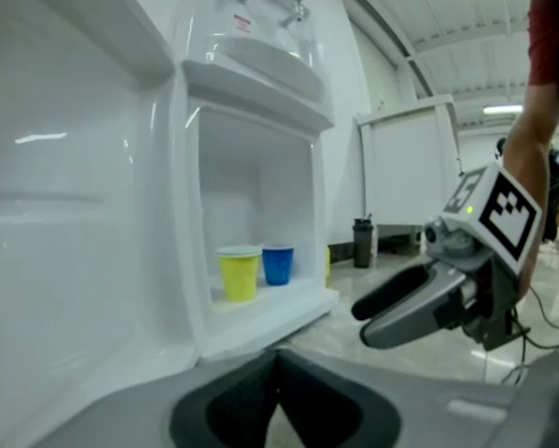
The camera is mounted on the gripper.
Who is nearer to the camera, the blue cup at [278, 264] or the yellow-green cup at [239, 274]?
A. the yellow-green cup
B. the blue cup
A.
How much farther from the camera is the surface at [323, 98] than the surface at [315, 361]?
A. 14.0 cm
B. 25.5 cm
B.
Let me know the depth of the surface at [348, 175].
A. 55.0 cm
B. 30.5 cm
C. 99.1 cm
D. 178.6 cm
C.
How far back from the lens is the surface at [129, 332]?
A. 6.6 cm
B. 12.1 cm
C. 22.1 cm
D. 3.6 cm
B.
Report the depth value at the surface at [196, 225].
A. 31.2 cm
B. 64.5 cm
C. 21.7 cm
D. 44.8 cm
C.
